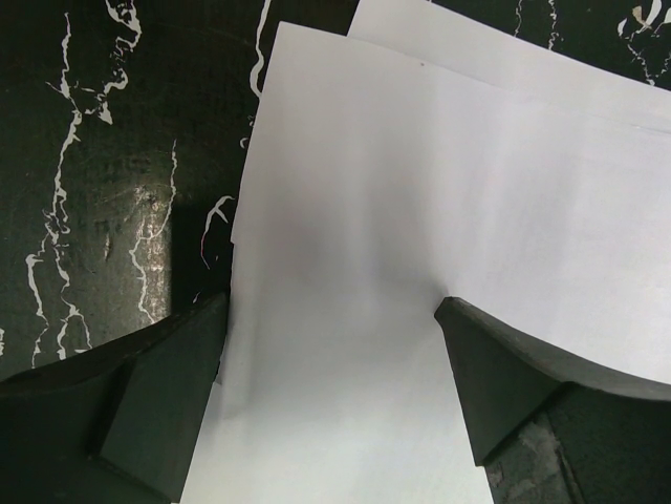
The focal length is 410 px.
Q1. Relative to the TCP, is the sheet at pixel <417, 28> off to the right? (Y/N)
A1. Y

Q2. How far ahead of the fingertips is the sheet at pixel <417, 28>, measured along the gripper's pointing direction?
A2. 7.4 cm

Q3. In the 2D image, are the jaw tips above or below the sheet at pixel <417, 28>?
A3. below

